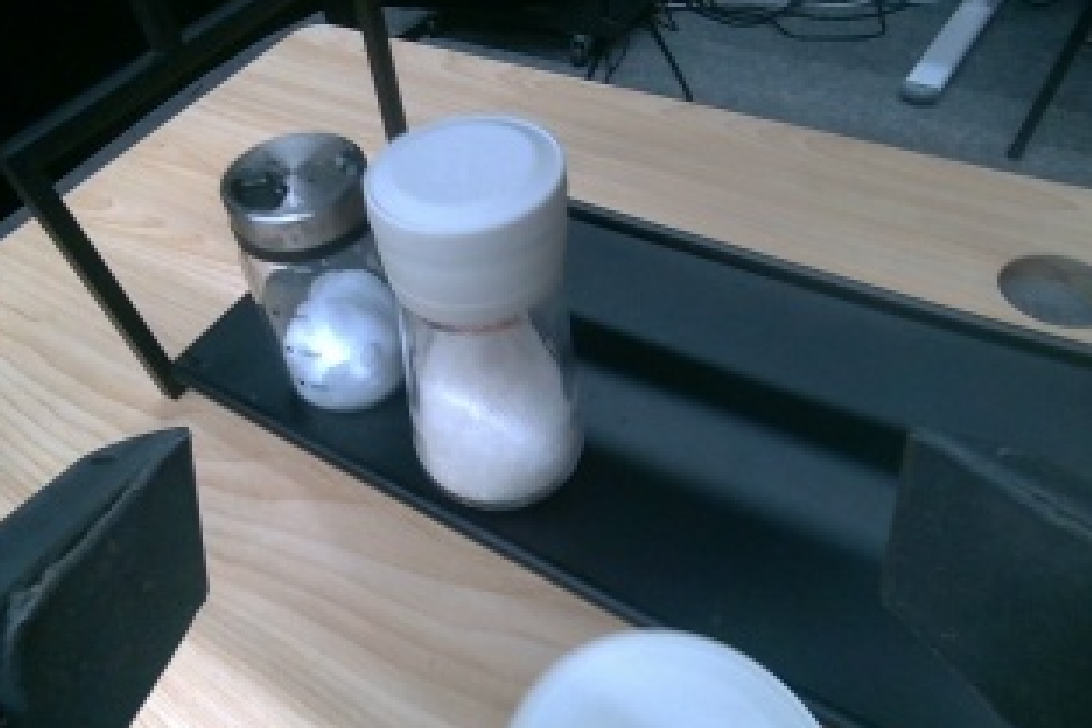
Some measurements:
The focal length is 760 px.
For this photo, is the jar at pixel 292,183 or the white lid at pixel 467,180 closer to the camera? The white lid is closer to the camera.
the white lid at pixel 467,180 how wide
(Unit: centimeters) About 5.1 cm, judging by the image.
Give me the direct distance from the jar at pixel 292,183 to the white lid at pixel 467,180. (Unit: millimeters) Roughly 91 mm in a straight line.
